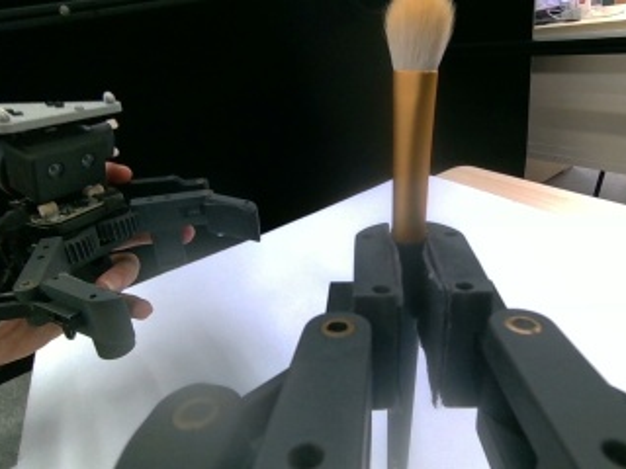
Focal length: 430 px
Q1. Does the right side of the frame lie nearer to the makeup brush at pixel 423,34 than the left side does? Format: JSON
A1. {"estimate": "yes"}

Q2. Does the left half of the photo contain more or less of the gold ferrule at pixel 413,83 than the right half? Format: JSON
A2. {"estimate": "less"}

